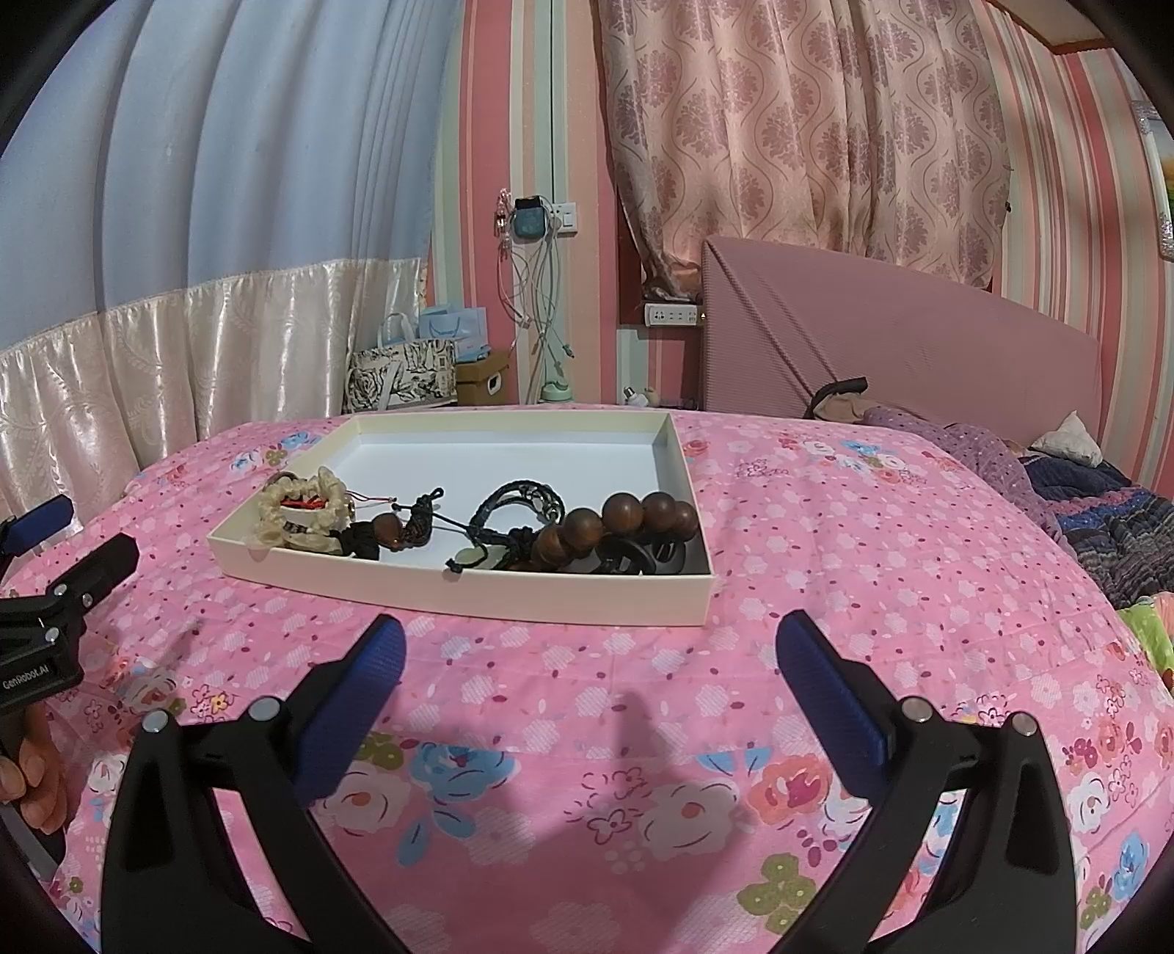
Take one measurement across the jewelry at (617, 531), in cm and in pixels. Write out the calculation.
Real size ≈ 8.1 cm
Edge pixels: (541, 530), (696, 534)
Size in the image = sqrt((696 - 541)^2 + (534 - 530)^2) = 155 px
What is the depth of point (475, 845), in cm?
11.7
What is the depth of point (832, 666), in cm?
7.7
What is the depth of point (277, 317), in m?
0.623
